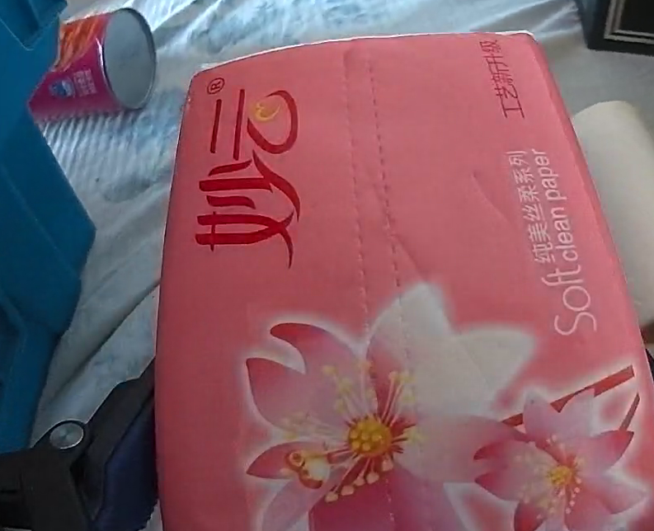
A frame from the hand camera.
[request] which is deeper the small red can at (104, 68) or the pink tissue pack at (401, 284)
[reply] The small red can
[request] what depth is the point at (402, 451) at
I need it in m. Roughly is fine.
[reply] 0.08 meters
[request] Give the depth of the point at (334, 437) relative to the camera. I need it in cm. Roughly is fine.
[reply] 8 centimeters
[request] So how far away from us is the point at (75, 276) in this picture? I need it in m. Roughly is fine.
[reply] 0.24 meters
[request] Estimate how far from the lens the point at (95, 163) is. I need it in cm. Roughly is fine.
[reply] 30 centimeters
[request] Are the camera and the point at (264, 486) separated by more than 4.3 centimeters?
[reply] Yes
